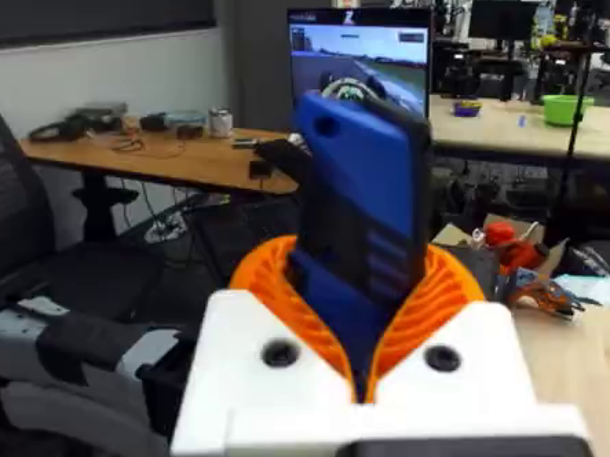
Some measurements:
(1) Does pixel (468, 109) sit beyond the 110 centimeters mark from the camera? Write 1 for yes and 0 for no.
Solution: 1
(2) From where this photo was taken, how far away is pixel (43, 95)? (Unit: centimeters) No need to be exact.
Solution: 219 centimeters
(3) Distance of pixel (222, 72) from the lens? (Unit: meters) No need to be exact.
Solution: 3.28 meters
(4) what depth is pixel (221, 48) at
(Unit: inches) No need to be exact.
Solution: 128 inches
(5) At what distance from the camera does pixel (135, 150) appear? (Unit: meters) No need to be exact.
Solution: 1.90 meters
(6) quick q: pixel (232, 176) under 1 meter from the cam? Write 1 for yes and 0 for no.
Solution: 0
